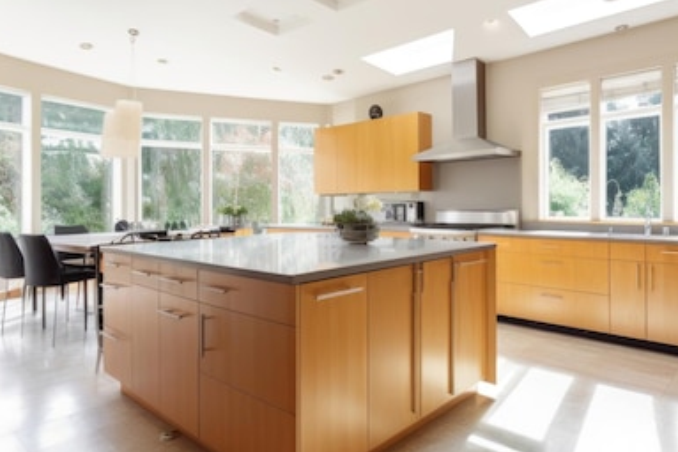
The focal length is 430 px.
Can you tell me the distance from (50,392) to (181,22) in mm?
3266

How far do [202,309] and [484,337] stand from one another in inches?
64.9

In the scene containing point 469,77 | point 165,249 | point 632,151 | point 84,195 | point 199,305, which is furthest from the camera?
point 84,195

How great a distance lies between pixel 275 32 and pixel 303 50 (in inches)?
19.1

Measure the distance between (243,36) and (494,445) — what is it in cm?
423

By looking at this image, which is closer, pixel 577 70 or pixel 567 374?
pixel 567 374

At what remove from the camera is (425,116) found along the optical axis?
5.47 metres

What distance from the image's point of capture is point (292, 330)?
1.59 meters

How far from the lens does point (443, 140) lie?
5465mm

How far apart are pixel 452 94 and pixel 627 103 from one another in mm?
1837

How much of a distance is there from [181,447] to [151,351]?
499mm

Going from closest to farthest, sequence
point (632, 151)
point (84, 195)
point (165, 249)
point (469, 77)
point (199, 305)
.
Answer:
1. point (199, 305)
2. point (165, 249)
3. point (632, 151)
4. point (469, 77)
5. point (84, 195)

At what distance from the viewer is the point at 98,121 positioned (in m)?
6.38

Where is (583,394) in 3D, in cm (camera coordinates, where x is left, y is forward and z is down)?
(-149, 260, 101)

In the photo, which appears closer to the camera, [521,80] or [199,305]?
[199,305]

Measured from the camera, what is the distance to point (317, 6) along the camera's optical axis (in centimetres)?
377

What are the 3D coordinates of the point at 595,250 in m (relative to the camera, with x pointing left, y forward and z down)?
(-2.17, 3.52, 0.20)

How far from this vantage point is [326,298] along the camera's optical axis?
169 cm

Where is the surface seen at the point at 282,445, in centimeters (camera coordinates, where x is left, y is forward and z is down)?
(20, 168, 80)

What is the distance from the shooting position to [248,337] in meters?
1.78

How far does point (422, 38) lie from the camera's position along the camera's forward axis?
4285 mm

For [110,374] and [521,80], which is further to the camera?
[521,80]

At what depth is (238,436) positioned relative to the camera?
73.9 inches
